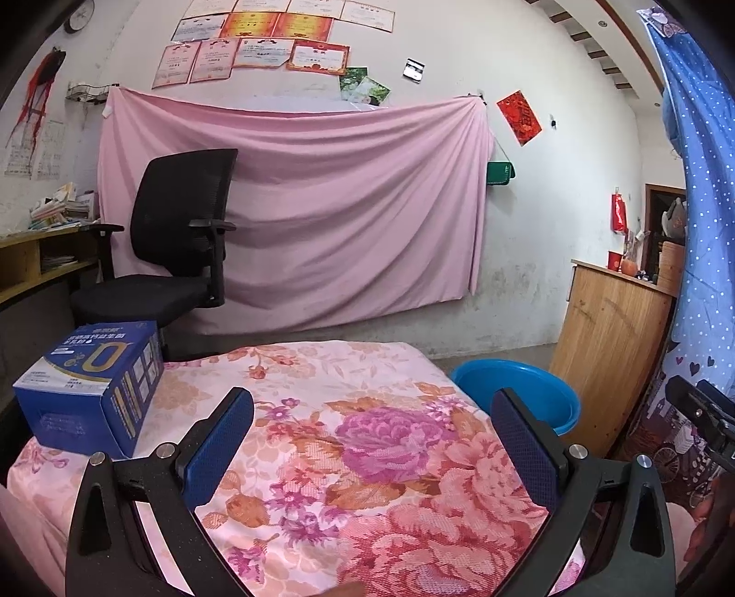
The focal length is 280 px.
Roughly how far is the flowered desk at <368, 459> from point <456, 458> in the actual scene? Report lengths in m. Answer "NOT_FOUND" if you can't see it. -> 0.084 m.
distance camera point <182, 161>
Report lengths in m. -> 0.794 m.
So is point <164, 383> further from the camera than 0.2 m, would you say? -> Yes.
